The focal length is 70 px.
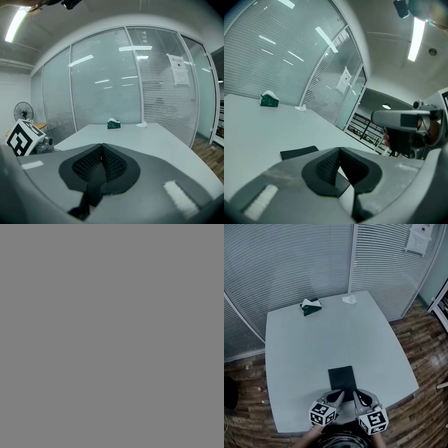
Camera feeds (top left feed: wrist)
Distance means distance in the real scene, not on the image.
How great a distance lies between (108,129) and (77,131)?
678 millimetres

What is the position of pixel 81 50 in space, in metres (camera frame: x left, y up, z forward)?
(0.489, 1.064, 0.829)

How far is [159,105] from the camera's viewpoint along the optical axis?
79.2 centimetres

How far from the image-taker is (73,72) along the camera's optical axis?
0.916 meters

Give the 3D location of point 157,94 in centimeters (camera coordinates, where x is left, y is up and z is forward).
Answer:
(-58.7, 21.8, 77.5)

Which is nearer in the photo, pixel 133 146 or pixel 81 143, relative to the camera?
pixel 133 146

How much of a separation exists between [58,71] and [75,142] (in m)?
1.398

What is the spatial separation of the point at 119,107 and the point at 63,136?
131.0 cm

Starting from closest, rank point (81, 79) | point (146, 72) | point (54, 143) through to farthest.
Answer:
point (146, 72) < point (81, 79) < point (54, 143)

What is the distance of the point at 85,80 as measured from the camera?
2.975 feet

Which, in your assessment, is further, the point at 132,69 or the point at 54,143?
the point at 54,143

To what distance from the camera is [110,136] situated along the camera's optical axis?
1.941 ft

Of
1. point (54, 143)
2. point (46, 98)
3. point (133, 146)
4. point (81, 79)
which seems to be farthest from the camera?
point (54, 143)

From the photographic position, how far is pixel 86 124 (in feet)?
3.345

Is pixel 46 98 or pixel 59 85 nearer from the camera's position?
pixel 59 85

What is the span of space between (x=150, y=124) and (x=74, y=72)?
1363 millimetres

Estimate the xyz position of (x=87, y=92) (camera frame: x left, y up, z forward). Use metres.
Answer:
(0.370, 0.298, 0.933)

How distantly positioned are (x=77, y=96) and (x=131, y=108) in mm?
828

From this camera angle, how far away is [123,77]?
0.818 meters

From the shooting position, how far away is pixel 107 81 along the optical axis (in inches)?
33.93

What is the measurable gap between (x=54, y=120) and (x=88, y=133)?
1.144 m

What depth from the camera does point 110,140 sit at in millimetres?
522

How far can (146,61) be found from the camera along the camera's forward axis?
2.374 feet
